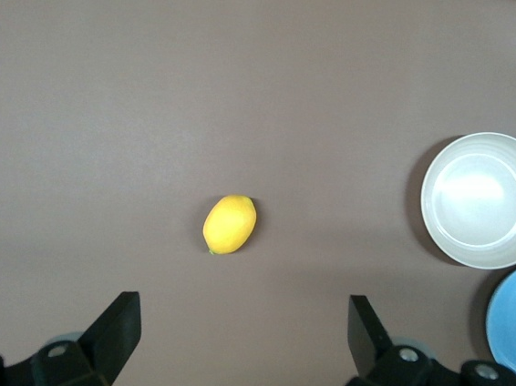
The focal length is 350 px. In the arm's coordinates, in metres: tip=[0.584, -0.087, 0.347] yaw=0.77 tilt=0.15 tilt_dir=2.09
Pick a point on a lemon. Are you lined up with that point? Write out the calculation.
Lemon: at (229, 225)
Where the gripper would land: (252, 235)
Error right in the image ≈ -0.029 m
Error up in the image ≈ 0.019 m
Image right, in the arm's axes = (cos(yaw), sin(yaw)) = (cos(0.77), sin(0.77)) = (0.718, 0.696)
Image up, in the arm's axes = (-sin(yaw), cos(yaw)) = (-0.696, 0.718)
Move = error right · image right + error up · image up = -0.029 · (0.718, 0.696) + 0.019 · (-0.696, 0.718) = (-0.034, -0.007) m
New position = tip + move = (0.584, -0.087) + (-0.034, -0.007) = (0.550, -0.094) m
Distance to move = √((-0.034)² + (-0.007)²) = 0.035 m
Lined up (within 0.02 m)? 0.035 ≥ 0.02, so no
